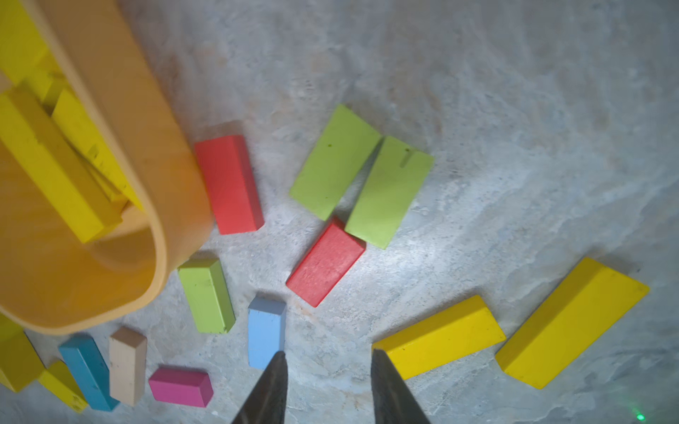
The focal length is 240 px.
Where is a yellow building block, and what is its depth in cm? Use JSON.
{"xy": [79, 202], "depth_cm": 15.5}
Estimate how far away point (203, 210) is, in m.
0.157
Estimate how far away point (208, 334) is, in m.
0.229
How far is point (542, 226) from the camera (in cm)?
15.0
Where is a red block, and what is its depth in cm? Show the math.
Location: (222, 156)
Opposite edges: (207, 191), (253, 180)
Span in the image = √((253 − 207)² + (191 − 180)²) = 47 px
True span ≈ 3.2 cm
Depth = focal length × true span ÷ span in the image = 240 × 3.2 ÷ 47 = 16.3 cm
